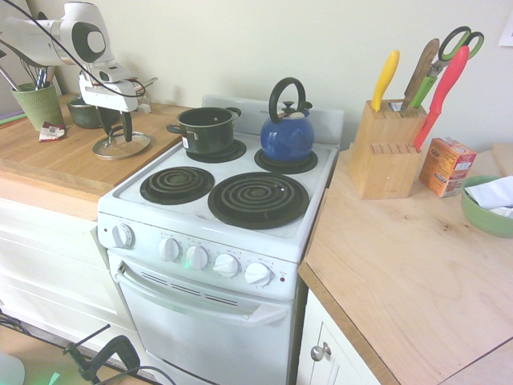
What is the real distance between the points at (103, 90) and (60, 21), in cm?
19.1
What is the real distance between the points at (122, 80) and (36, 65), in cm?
18.4
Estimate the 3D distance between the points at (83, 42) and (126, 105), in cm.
17.0
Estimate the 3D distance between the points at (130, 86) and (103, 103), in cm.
11.0
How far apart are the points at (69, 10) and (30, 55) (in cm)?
13.5
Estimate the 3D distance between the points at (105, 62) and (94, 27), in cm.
9.4
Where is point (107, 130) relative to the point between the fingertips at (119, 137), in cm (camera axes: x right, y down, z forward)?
-3.9, -2.3, 0.5
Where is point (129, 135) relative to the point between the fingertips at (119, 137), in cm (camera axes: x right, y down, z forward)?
4.1, 0.0, -2.9
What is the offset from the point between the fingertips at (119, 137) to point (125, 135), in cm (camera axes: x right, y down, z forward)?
3.4, 0.0, -4.0
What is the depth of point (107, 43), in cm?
79.2
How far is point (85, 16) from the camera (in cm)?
71.6
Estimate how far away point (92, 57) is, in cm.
71.7
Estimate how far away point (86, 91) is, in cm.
87.9
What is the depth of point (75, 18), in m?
0.691
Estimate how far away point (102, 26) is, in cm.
76.7
